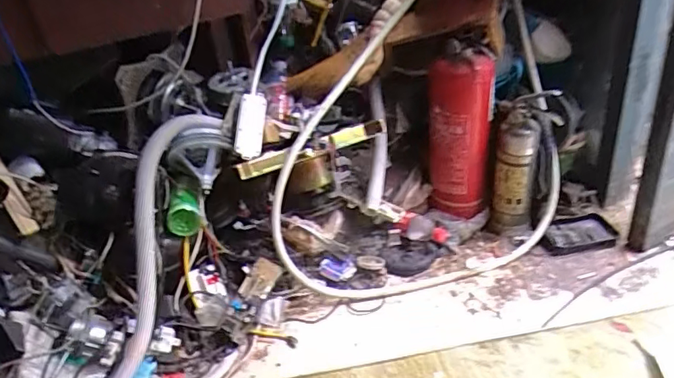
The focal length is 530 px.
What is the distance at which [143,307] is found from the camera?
994 mm

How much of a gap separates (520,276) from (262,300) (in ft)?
1.88

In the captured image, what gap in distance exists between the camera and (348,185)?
1.25 metres

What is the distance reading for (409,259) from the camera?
1238 mm

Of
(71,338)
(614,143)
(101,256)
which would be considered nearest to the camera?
(71,338)

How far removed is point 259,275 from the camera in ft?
3.55

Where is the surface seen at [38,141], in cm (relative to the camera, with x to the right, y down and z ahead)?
(-58.9, -9.4, 104.4)

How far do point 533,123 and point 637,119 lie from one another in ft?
1.05

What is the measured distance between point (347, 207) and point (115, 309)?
1.818 feet

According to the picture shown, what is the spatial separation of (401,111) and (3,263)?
98.2cm

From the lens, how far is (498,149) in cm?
121.7

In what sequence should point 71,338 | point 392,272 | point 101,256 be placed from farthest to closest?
point 392,272
point 101,256
point 71,338

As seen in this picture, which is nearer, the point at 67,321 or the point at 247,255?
the point at 67,321

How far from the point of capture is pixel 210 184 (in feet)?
3.78

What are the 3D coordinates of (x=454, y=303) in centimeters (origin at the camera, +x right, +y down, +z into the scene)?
(25.4, 24.8, 113.9)

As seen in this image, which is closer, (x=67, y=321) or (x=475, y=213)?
(x=67, y=321)

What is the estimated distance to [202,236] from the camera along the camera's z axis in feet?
3.81

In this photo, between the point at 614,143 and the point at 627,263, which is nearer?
the point at 627,263

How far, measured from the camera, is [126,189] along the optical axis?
106.1 centimetres

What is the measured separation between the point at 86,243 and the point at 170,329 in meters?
0.25

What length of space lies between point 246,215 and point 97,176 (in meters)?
0.32

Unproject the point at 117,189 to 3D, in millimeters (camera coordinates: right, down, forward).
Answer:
(-440, 2, 1061)

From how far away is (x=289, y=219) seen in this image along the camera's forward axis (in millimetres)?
1188
